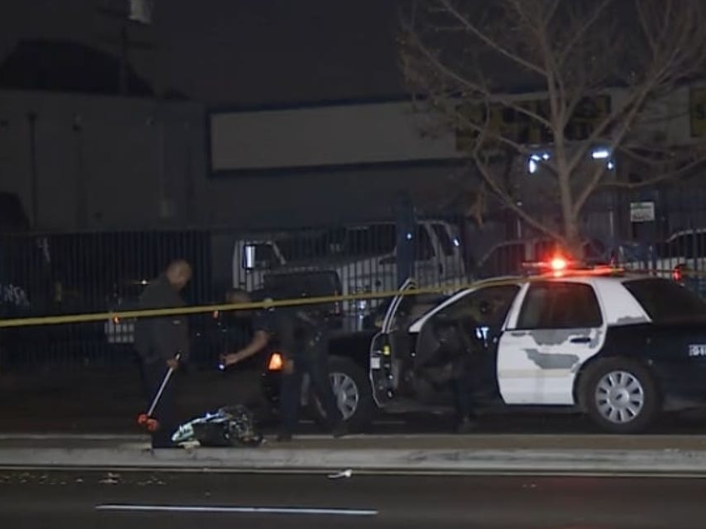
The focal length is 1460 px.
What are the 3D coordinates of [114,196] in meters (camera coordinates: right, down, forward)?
(-6.37, -1.83, 39.23)

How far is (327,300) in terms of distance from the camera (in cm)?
1384

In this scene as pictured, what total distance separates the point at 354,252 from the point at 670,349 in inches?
362

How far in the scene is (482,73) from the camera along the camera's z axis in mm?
22005

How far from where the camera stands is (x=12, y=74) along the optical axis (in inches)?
1662

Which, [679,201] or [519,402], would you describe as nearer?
[519,402]

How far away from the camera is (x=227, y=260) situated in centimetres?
2406

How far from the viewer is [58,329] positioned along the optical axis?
23.9 metres

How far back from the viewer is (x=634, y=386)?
13.8 metres

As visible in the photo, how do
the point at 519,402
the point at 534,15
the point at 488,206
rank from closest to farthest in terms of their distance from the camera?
the point at 519,402 < the point at 534,15 < the point at 488,206

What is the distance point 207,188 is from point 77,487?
24901mm

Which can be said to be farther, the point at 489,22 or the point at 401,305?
the point at 489,22

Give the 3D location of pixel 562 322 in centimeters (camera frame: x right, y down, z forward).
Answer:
(205, 57, 1424)

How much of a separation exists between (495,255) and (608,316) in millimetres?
7931

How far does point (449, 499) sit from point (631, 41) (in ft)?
39.8

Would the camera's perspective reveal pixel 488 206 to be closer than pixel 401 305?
No

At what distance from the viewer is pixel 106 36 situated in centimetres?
4143

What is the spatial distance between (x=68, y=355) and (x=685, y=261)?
9.92m

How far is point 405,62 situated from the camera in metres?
20.4

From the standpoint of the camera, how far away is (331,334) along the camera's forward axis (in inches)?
606

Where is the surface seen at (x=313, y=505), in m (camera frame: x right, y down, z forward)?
(-0.29, 1.79, 10.84)

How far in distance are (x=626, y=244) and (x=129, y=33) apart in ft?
76.4

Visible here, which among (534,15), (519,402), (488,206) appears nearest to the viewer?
(519,402)
